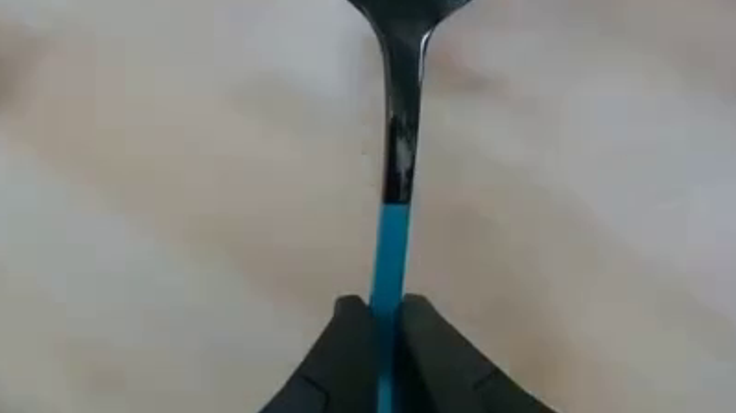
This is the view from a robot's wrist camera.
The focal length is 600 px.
Q: point (196, 216) further than 10 inches from cam
A) No B) Yes
A: A
Q: Distance of point (615, 330) from the lens?
A) 15 inches B) 33 inches C) 7 inches D) 3 inches
A: C
Q: How far is point (541, 229) from me, looking through this camera?
A) 4 inches B) 7 inches
A: B
Q: Estimate the distance between the camera and point (550, 255).
A) 7 inches B) 14 inches C) 4 inches D) 29 inches
A: A
Q: 3.3 inches: is point (421, 188) farther than that from the camera?
A) Yes B) No
A: A
Q: Checking: how far is point (301, 286) from my camera right now?
A) 7 inches B) 12 inches
A: A
